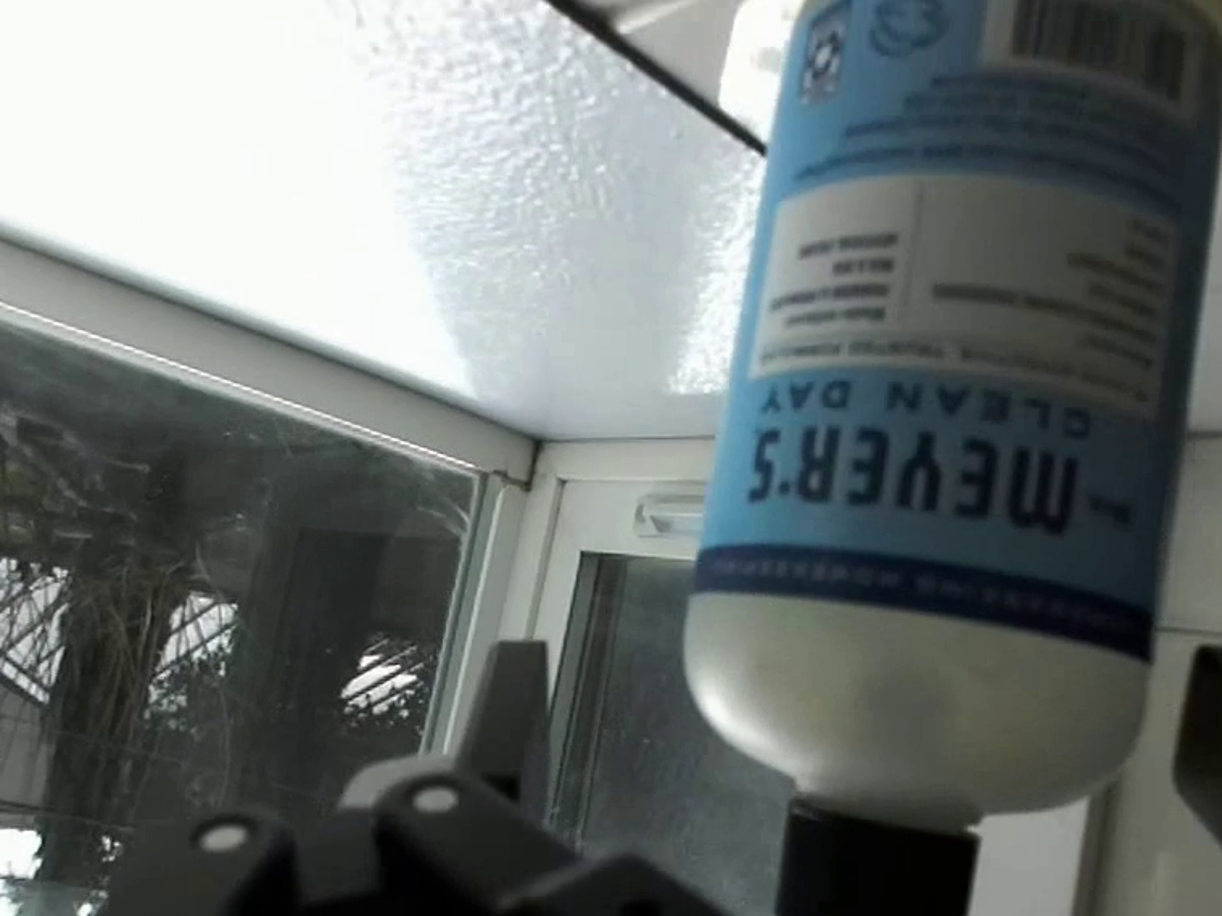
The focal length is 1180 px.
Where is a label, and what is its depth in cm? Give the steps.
Position in the image: (952, 433)
Opposite edges: (754, 258), (1195, 326)
Apparent span = √((1195 − 754)² + (326 − 258)²) = 446 px
Physical span ≈ 5.8 cm
Distance = focal length × physical span ÷ apparent span = 1180 × 5.8 ÷ 446 = 15.3 cm
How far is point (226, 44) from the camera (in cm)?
25.1
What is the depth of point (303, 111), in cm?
27.6
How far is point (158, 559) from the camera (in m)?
0.524
